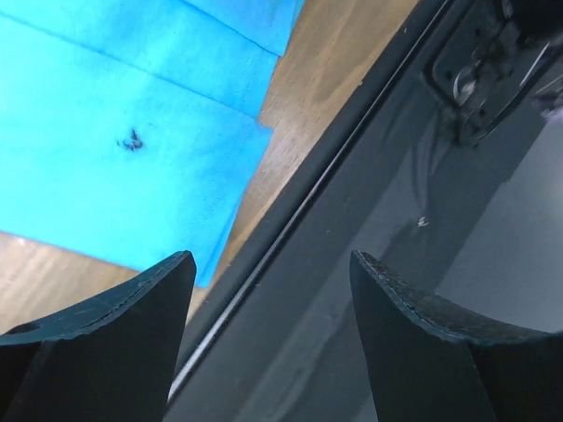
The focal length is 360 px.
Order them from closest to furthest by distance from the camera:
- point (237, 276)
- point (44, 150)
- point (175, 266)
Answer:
point (175, 266) → point (44, 150) → point (237, 276)

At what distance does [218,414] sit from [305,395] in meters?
0.06

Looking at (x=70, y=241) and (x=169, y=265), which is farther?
(x=70, y=241)

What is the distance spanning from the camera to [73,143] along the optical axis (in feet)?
0.63

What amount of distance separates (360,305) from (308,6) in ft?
0.63

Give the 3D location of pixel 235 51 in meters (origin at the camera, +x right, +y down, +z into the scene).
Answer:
(-0.027, -0.094, 0.216)

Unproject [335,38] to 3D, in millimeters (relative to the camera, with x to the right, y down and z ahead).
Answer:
(35, -112, 237)

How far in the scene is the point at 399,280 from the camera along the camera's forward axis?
10.7cm

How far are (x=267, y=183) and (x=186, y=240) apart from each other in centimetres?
6.1

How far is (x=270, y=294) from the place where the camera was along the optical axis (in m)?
0.24

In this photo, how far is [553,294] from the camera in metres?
0.32

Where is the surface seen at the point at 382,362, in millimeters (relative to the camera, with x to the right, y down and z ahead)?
(28, 42, 99)

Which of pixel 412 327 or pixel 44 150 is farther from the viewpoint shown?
pixel 44 150

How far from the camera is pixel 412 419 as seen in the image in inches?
3.04

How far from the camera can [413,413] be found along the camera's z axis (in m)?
0.08

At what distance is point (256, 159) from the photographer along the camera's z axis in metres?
0.22

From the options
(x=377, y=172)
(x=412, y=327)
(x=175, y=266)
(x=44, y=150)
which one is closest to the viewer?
(x=412, y=327)

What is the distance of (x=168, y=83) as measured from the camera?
0.20 metres

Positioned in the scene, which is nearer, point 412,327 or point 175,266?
point 412,327

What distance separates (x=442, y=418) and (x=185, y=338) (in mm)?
187

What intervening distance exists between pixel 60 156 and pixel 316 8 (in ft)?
0.57

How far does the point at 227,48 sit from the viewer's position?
0.21 metres
